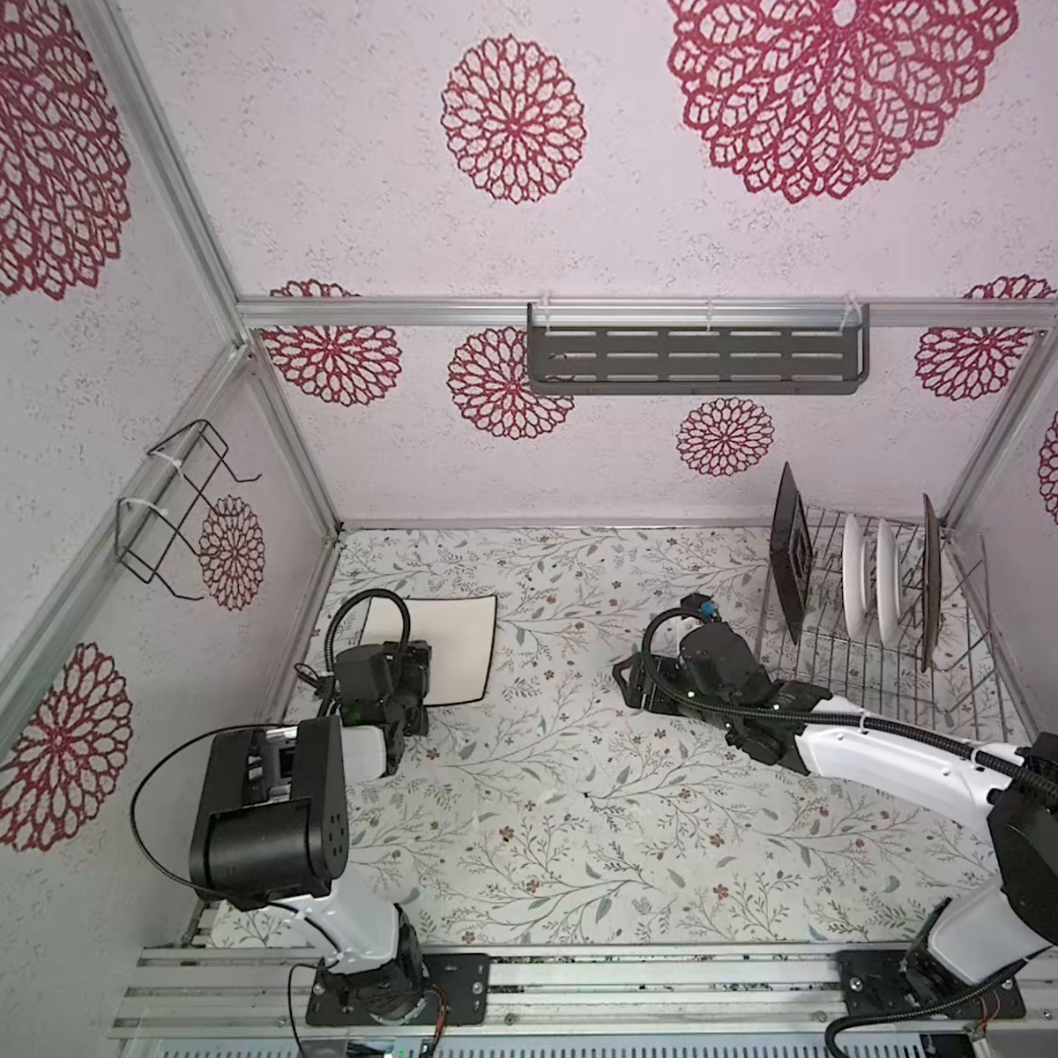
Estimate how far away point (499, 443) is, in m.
1.142
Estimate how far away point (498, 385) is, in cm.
105.8
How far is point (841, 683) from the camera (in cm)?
99.0
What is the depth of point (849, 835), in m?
0.876
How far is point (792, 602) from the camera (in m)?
0.985
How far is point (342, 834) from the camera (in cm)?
51.0
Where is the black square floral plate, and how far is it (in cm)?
(791, 547), 93.3 cm
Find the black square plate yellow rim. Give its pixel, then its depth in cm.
(933, 547), 93.1 cm
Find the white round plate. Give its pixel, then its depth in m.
(855, 553), 0.982 m
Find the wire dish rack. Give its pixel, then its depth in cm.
(903, 619), 101.3 cm
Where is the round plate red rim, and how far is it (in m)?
(889, 555), 0.982 m
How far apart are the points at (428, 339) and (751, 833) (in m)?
0.852
